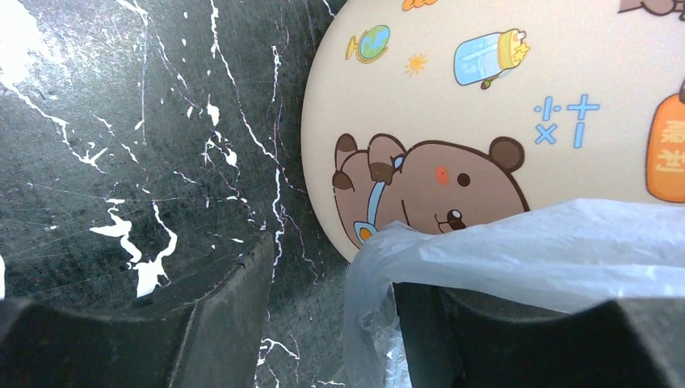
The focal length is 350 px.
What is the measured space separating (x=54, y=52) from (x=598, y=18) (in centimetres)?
16.5

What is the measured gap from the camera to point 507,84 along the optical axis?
0.106m

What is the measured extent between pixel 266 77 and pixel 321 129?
41 millimetres

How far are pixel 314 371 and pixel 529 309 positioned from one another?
0.202 metres

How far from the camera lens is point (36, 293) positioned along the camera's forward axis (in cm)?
12.0

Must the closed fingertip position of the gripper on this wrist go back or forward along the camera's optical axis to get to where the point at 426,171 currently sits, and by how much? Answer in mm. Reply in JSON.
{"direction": "back", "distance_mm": 23}

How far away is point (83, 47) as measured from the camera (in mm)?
118

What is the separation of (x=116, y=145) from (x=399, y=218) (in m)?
0.112

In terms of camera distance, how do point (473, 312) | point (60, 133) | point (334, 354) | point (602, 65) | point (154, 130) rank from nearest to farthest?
point (473, 312) → point (602, 65) → point (60, 133) → point (154, 130) → point (334, 354)

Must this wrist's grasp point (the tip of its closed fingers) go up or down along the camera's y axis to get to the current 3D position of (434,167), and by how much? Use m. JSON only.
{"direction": "up", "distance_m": 0.028}

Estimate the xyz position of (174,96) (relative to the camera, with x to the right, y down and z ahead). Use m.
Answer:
(-0.067, -0.041, 0.143)

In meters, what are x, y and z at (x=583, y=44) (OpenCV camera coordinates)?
(0.068, -0.042, 0.095)

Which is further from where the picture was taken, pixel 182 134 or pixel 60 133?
pixel 182 134

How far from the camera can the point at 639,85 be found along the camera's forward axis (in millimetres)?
88

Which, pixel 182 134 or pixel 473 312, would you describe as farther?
pixel 182 134

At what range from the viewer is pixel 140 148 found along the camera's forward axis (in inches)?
5.37

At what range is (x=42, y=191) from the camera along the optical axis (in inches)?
4.57

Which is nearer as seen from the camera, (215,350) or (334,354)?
(215,350)

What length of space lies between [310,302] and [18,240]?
0.152 metres

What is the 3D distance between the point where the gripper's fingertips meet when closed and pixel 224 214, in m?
0.056

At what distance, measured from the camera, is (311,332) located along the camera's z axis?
0.231m

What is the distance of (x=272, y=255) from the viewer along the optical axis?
0.146 m

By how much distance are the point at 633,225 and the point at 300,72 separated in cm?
15.8

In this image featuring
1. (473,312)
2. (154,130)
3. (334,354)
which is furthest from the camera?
(334,354)

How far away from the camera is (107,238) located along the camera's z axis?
13.3cm

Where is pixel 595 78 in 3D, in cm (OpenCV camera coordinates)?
(7.0, -3.2, 9.3)

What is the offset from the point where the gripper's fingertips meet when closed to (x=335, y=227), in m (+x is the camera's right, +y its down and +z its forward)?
(0.002, -0.002, 0.029)
